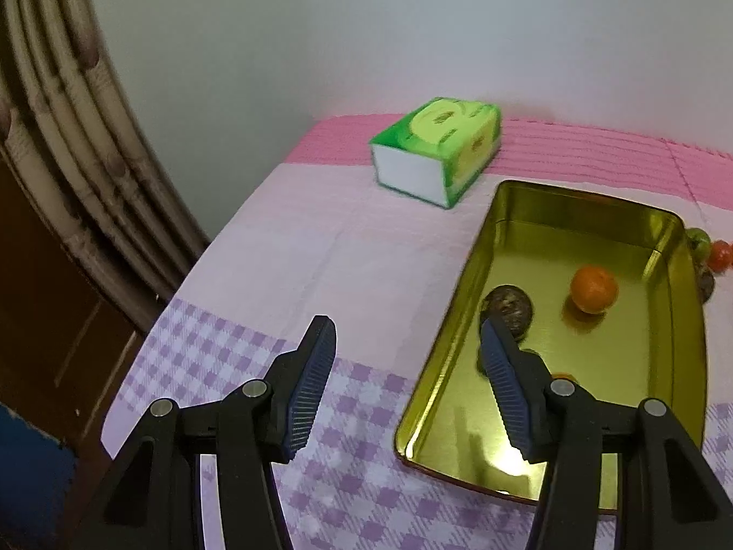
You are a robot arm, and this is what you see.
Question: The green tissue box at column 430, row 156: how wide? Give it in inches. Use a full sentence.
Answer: The green tissue box at column 430, row 156 has a width of 4.6 in.

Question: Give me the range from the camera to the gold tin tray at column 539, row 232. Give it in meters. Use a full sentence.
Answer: The gold tin tray at column 539, row 232 appears at a camera distance of 0.292 m.

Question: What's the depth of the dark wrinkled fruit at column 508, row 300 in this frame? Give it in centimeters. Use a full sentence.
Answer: The dark wrinkled fruit at column 508, row 300 lies at roughly 21.7 cm from the camera.

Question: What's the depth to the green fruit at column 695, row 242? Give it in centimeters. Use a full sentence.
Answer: The green fruit at column 695, row 242 has a depth from the camera of 21.6 cm.

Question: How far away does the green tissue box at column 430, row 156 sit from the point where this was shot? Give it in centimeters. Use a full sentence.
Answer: Looking through the camera, the green tissue box at column 430, row 156 is about 30.5 cm away.

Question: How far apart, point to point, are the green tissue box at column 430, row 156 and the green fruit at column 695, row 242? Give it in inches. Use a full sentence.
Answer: Measured in 3D, the distance from the green tissue box at column 430, row 156 to the green fruit at column 695, row 242 is 10.4 in.

